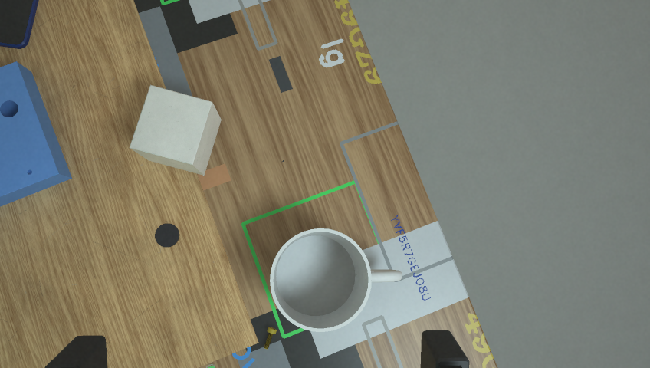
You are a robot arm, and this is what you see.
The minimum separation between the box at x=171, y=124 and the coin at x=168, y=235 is 5.9 centimetres.
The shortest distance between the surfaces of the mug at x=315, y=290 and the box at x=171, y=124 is 11.6 centimetres.
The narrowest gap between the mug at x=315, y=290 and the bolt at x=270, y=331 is 2.4 centimetres.
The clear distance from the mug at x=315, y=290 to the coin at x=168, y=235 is 10.5 centimetres.
